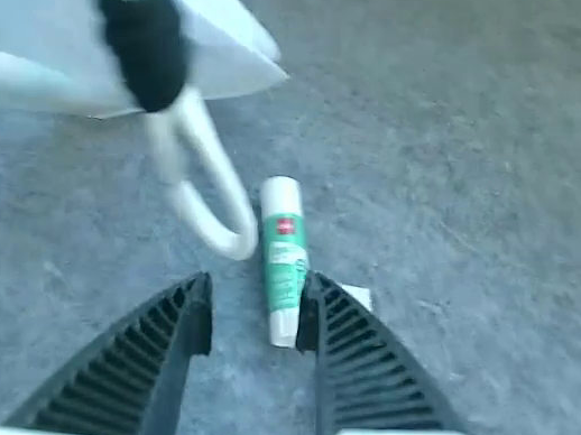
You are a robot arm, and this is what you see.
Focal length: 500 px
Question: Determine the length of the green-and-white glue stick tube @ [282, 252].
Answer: 8.4 centimetres

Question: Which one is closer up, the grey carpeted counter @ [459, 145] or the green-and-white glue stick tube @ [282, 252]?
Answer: the green-and-white glue stick tube

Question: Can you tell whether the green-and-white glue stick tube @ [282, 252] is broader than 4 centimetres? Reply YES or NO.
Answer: NO

